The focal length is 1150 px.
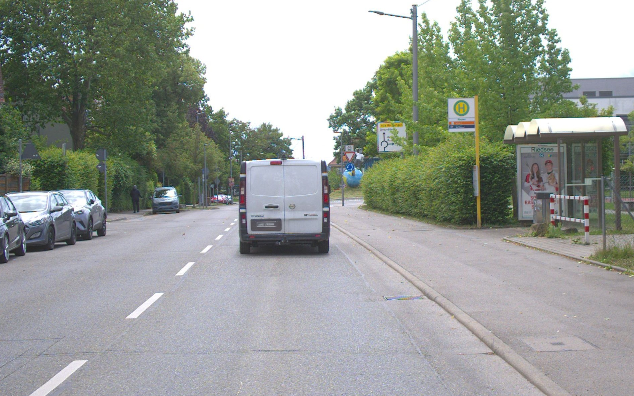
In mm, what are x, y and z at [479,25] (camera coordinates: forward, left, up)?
(44326, -6270, 6657)

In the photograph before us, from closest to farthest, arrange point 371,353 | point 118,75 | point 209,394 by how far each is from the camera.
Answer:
point 209,394 → point 371,353 → point 118,75

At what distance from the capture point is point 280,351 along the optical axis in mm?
10261

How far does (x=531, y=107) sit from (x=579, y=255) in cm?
1607

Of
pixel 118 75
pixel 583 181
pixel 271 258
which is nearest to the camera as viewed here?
pixel 271 258

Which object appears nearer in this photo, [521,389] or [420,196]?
[521,389]

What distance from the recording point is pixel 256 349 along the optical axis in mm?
10324

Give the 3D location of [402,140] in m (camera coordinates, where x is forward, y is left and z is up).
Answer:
(56.92, -4.26, 2.85)

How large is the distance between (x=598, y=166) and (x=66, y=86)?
174 ft

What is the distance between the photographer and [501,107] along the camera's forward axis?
36.0 m

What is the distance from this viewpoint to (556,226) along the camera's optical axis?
81.7 ft

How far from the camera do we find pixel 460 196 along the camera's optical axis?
3219 centimetres

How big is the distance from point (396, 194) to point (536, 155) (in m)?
20.0

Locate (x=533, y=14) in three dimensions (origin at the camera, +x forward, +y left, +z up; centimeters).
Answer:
(3559, -673, 568)

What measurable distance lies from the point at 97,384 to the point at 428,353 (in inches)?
125

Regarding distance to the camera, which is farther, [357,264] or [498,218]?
[498,218]

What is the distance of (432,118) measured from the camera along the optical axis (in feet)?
170

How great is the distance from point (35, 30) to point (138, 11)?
23.7ft

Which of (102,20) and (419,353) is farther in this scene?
(102,20)

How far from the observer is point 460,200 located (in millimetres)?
32549

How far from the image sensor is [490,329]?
11.3m

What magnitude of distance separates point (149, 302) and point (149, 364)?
16.1 feet

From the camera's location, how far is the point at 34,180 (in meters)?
44.6
